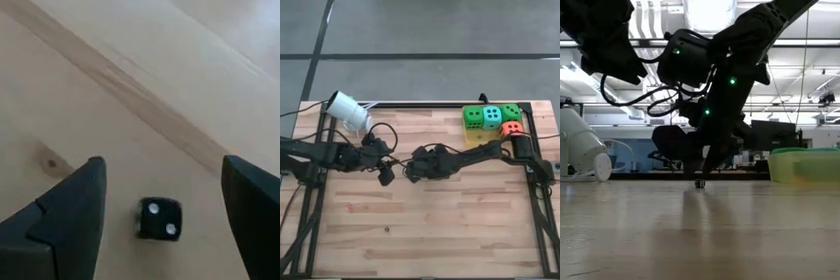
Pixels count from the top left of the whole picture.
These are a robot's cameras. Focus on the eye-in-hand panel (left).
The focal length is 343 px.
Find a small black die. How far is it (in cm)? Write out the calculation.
Pixel: (160, 218)
Edges: (137, 216), (181, 220)
Apparent size = sqrt((181 - 137)^2 + (220 - 216)^2) = 44 px
Real size ≈ 1.5 cm
Distance from the camera = focal length * real size / apparent size = 343 * 1.5 / 44 = 11.7 cm
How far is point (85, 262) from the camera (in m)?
0.081
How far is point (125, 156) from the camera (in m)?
0.127
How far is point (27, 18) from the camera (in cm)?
14.1
